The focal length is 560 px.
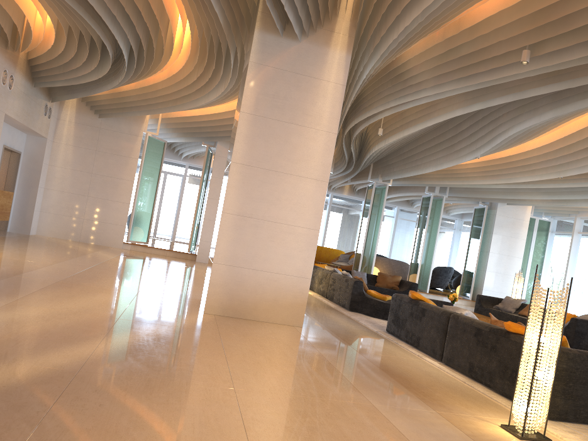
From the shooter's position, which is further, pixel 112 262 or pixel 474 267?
pixel 474 267

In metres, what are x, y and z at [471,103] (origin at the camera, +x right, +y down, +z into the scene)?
(2.70, -1.78, 8.42)

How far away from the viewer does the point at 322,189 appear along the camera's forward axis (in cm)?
710

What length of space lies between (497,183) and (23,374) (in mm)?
13116

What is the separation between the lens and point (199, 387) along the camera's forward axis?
3.63 meters

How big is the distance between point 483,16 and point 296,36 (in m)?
2.24

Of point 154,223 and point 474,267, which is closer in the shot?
point 474,267

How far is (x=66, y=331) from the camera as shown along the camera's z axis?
461 cm

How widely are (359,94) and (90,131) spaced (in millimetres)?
8935

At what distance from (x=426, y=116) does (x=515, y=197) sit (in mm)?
7830

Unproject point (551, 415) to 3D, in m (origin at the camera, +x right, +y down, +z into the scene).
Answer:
(2.03, 1.54, 4.23)

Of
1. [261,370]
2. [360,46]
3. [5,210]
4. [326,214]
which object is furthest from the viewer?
[326,214]

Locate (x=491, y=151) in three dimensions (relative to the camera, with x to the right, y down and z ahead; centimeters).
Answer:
(421, -147, 1175)

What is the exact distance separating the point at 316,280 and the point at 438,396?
26.4ft

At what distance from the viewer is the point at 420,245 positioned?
714 inches

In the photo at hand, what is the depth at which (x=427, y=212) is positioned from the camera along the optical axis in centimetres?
1807

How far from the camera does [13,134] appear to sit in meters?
14.2

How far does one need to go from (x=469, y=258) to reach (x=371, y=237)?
12.0 ft

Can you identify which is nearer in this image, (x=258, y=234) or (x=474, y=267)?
(x=258, y=234)

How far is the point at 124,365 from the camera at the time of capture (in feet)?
12.7

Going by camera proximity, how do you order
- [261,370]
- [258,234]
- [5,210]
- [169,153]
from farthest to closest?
1. [169,153]
2. [5,210]
3. [258,234]
4. [261,370]

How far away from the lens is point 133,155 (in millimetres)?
16242

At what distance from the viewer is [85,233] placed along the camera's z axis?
1599cm
